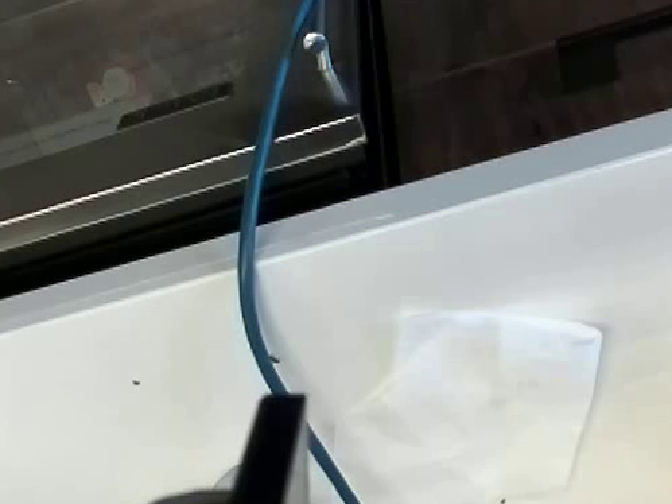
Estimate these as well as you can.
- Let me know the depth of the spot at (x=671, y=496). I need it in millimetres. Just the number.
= 663
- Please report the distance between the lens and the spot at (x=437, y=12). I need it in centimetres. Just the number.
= 90.9
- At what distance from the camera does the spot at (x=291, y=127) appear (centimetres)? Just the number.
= 64.1
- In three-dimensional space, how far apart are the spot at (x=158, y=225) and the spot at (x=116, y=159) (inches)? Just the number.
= 2.5
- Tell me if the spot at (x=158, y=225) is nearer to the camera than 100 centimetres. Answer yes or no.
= Yes.
